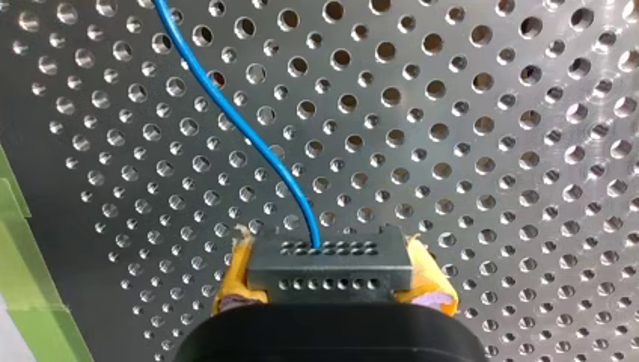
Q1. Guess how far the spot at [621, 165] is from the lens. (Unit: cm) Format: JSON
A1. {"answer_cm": 21.3}

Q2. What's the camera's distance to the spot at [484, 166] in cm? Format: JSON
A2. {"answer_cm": 22.3}

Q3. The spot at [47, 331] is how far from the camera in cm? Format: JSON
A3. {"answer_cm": 30.4}

